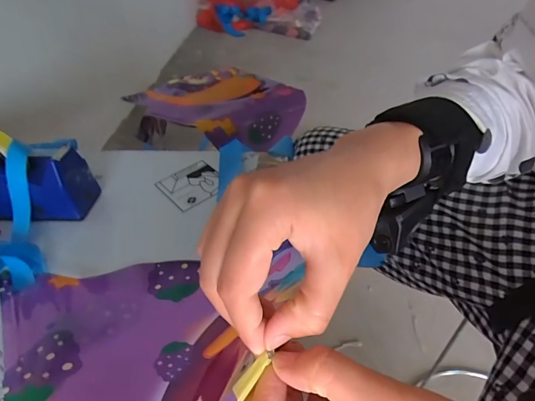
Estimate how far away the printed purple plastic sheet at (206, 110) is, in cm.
95.2
